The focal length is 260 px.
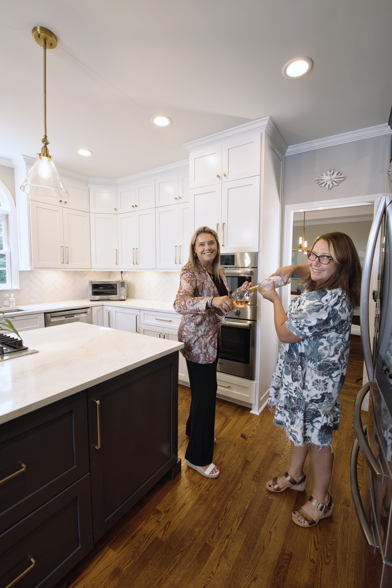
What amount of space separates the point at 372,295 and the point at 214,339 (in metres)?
1.42

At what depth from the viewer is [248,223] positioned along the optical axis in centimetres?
248

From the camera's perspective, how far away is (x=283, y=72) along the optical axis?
5.75ft

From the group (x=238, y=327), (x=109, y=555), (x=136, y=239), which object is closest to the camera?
(x=109, y=555)

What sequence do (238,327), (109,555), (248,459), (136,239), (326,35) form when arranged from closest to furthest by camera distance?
1. (109,555)
2. (326,35)
3. (248,459)
4. (238,327)
5. (136,239)

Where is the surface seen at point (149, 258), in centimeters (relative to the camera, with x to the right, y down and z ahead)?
(-65, -49, 368)

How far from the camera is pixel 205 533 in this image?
1.39 meters

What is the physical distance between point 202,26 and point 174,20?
0.50ft

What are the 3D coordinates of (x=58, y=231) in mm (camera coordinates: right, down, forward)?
(-1842, -840, 3527)

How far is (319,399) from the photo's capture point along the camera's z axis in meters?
1.33

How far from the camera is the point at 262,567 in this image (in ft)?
4.04

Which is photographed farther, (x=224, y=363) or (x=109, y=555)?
(x=224, y=363)

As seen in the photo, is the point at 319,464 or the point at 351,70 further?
the point at 351,70

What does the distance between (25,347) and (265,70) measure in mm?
2281

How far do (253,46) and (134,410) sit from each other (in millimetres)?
2187

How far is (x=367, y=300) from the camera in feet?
3.03

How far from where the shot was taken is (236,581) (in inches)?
46.1

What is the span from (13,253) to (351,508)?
4.11 meters

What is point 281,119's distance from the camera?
90.9 inches

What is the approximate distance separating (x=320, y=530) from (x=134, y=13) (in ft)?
9.53

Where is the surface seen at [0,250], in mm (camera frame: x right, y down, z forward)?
(-2456, -544, 3316)

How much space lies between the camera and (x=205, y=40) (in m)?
1.54

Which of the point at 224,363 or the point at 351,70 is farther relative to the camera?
the point at 224,363
